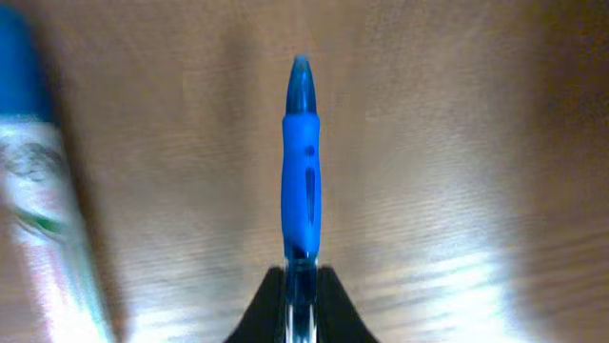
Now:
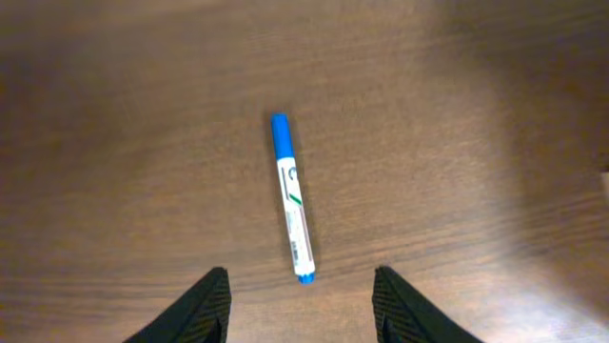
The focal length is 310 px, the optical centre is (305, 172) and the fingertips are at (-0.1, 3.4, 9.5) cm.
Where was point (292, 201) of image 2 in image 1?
[36, 228]
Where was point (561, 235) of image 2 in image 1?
[578, 288]
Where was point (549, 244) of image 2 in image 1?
[556, 301]
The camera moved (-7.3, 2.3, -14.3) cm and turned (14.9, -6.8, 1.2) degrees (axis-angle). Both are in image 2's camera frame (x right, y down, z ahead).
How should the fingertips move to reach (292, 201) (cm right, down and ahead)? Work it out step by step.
In image 1: (36, 228)
Lens distortion: small
With the camera's turn undone = (36, 228) rotated by (-14.9, 6.8, -1.2) degrees = (78, 313)
Disparity in x = 78 - 292 = -214 px
Pixels from centre = 78 - 305 = -227 px
Depth = (focal length · move right - pixels from centre · move ahead) / disparity = (310 · (-7.3) - (-227) · (-14.3)) / (-214) = (-2263 - 3246.1) / (-214) = -5509.1 / (-214) = 25.7 cm
Right of the camera = (x - centre x) · depth / focal length = (292 - 305) · 25.7 / 310 = -1.1 cm
Down from the camera = (y - centre y) · depth / focal length = (201 - 172) · 25.7 / 310 = 2.4 cm
Offset = (right, down, depth) - fingertips = (-1.1, 2.4, 25.7) - (-0.1, 3.4, 9.5) = (-1.0, -1.0, 16.2) cm
Between the fingers? no
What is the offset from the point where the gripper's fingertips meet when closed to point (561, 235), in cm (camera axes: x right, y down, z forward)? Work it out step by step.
In image 1: (578, 288)
Lens distortion: small
With the camera's turn undone = (578, 288) rotated by (-14.9, 6.8, -1.2) degrees = (710, 410)
Disparity in y = 410 - 235 = 175 px
Pixels from centre = 410 - 172 = 238 px
Depth = (focal length · move down - pixels from centre · move ahead) / disparity = (310 · 2.3 - 238 · (-14.3)) / 175 = (713 - (-3403.4)) / 175 = 4116.4 / 175 = 23.5 cm
Right of the camera ≈ 19.8 cm
Down from the camera ≈ 4.9 cm
Offset = (right, down, depth) - fingertips = (19.8, 4.9, 23.5) - (-0.1, 3.4, 9.5) = (19.9, 1.5, 14.0) cm
Between the fingers? no
